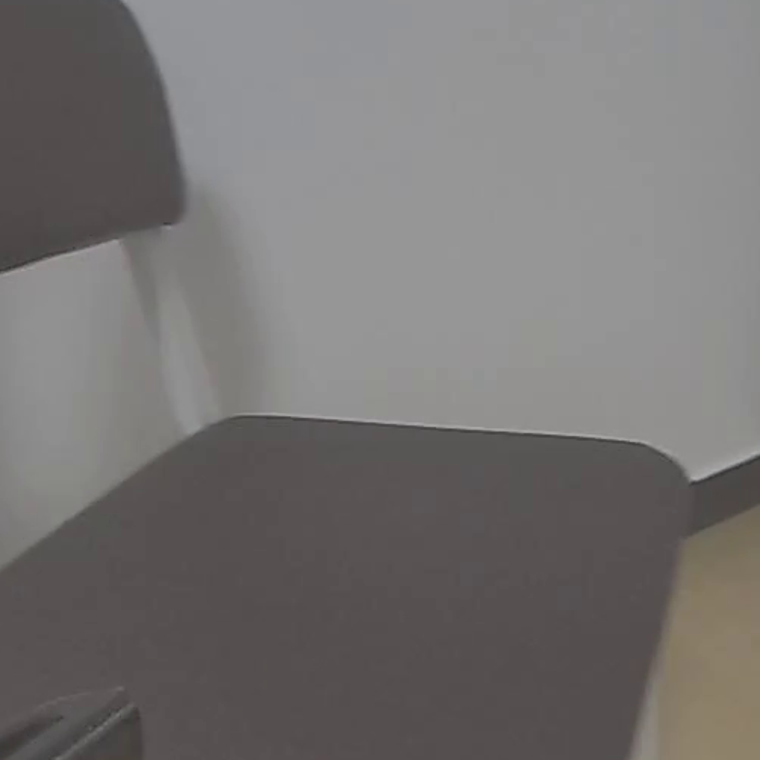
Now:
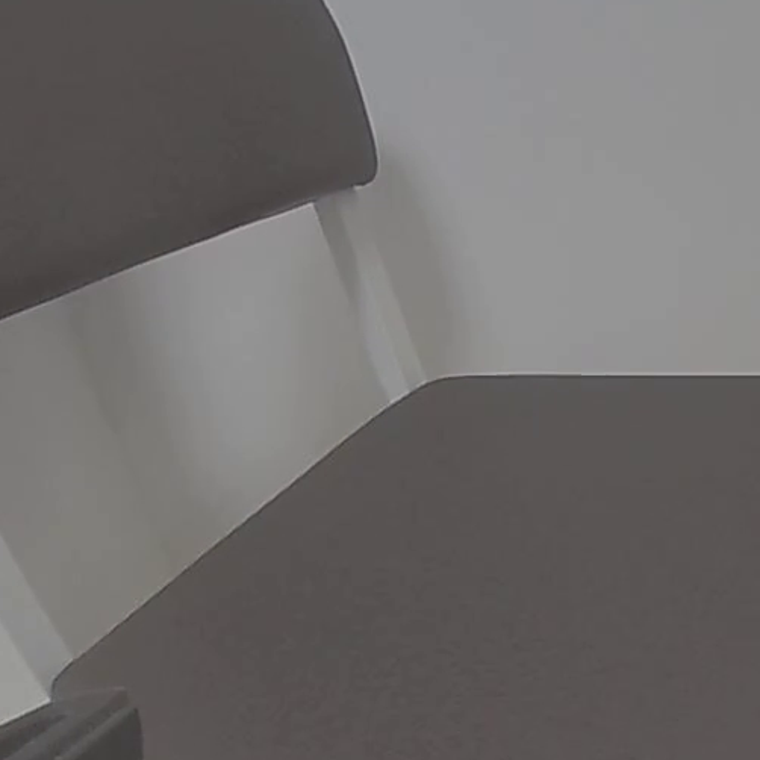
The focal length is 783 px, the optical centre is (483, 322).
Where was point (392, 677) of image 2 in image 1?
[160, 695]
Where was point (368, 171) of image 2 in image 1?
[177, 211]
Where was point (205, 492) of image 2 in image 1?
[1, 515]
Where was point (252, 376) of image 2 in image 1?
[54, 401]
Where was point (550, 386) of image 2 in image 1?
[334, 431]
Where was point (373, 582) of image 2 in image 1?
[149, 607]
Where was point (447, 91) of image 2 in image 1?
[265, 139]
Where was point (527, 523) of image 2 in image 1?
[296, 558]
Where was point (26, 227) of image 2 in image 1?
out of view
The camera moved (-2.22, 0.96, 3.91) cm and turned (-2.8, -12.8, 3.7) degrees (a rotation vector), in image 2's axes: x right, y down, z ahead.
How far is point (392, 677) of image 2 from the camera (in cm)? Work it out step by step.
In image 1: (160, 695)
Lens distortion: too large to triangulate
Depth by eye ~ 30.4 cm
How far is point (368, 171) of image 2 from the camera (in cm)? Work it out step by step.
In image 1: (177, 211)
Lens distortion: too large to triangulate
Depth by eye ~ 57.2 cm
